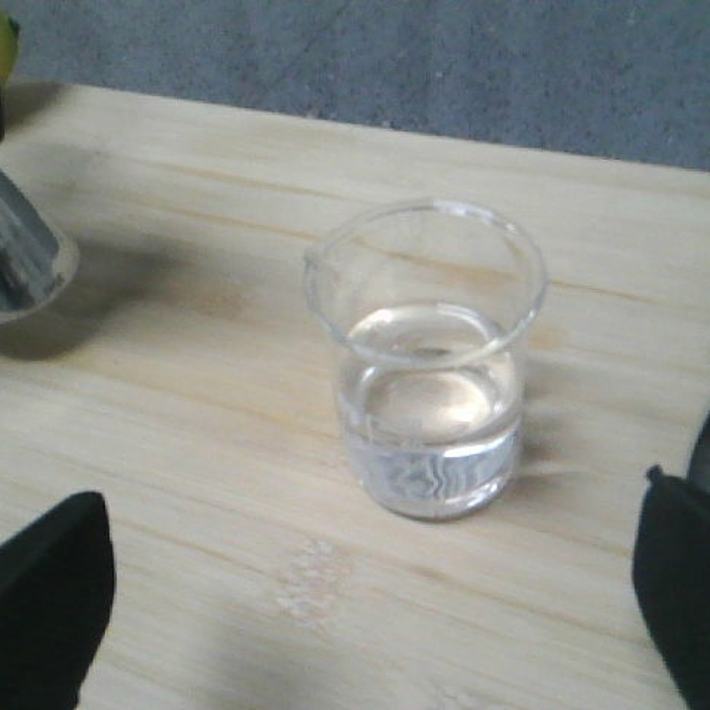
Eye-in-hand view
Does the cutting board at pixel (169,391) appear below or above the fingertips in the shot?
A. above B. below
A.
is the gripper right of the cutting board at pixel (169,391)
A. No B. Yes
B.
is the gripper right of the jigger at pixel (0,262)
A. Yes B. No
A.
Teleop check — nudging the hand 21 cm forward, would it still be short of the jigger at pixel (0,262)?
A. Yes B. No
B.
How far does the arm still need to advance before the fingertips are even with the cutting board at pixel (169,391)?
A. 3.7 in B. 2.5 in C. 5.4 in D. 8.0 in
A.
